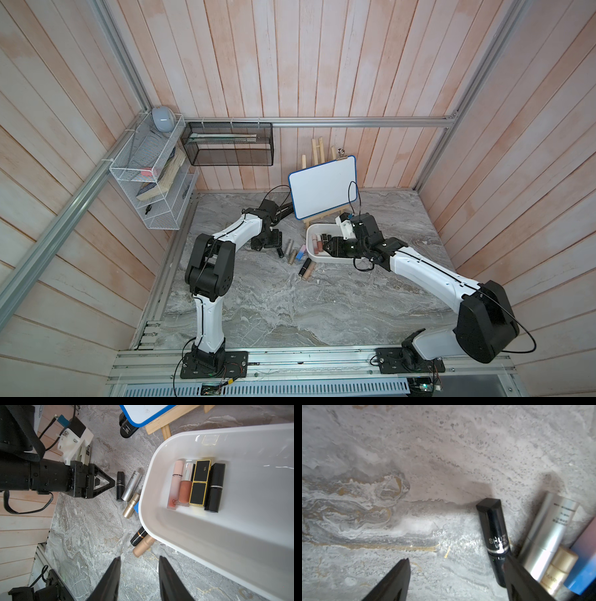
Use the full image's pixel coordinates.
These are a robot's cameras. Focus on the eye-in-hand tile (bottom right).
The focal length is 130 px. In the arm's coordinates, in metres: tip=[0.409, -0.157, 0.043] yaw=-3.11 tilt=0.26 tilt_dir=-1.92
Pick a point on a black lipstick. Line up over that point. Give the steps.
Black lipstick: at (494, 531)
Spot straight below the gripper: (454, 540)
Error right in the image ≈ 0.030 m
Error up in the image ≈ 0.018 m
Image right, in the arm's axes = (cos(yaw), sin(yaw)) = (cos(-3.11), sin(-3.11)) = (-1.000, -0.032)
Image up, in the arm's axes = (-sin(yaw), cos(yaw)) = (0.032, -1.000)
Move = error right × image right + error up × image up = 0.030 × (-1.000, -0.032) + 0.018 × (0.032, -1.000) = (-0.029, -0.019) m
Goal = tip + move = (0.409, -0.157) + (-0.029, -0.019) = (0.380, -0.176) m
Length of the move = √((-0.029)² + (-0.019)²) = 0.035 m
Already lined up (within 0.02 m)? 0.035 ≥ 0.02, so no
